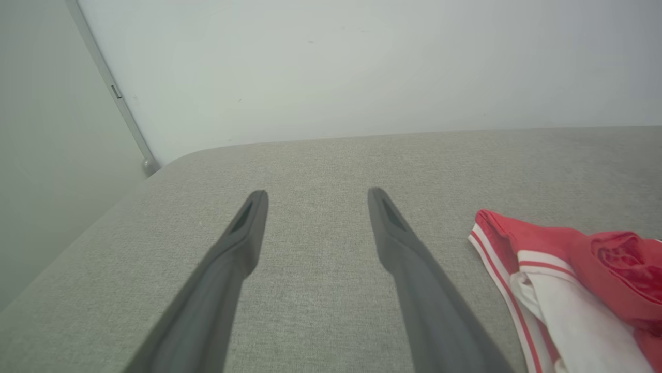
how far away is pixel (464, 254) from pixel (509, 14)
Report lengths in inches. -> My estimate is 22.0in.
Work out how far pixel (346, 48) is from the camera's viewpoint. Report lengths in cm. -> It's roughly 58.1cm from the lens.
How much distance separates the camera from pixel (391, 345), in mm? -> About 175mm.
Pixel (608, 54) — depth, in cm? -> About 52.5cm.
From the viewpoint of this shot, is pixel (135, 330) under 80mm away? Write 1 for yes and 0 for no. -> 0
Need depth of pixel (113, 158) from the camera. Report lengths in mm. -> That's 682mm.
